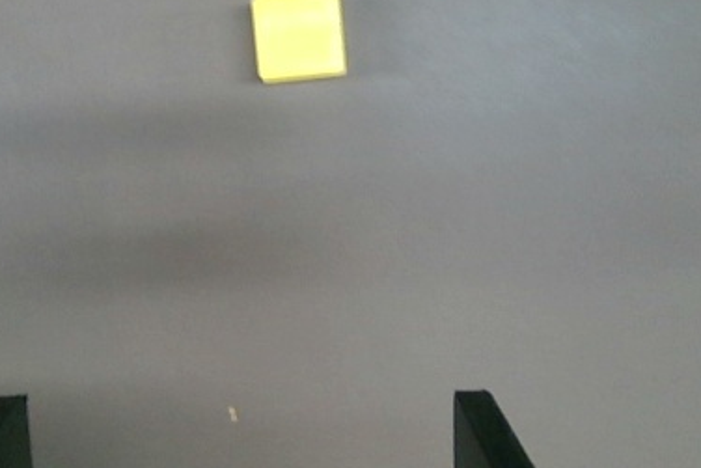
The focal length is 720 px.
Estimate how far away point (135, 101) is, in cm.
47.0
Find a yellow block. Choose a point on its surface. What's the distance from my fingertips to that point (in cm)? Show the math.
Where the fingertips would meet: at (242, 405), depth ≈ 16.4 cm
Yellow block: at (295, 23), depth ≈ 40.6 cm
Forward = object depth − fingertip depth = 40.6 − 16.4 = 24.2 cm
Right of the fingertips ≈ 1.4 cm
Down from the fingertips ≈ -12.7 cm
Distance = √(forward² + right² + down²) = √(24.2² + 1.4² + (-12.7)²) = 27.4 cm
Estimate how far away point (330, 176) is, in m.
0.463
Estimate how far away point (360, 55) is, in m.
0.456
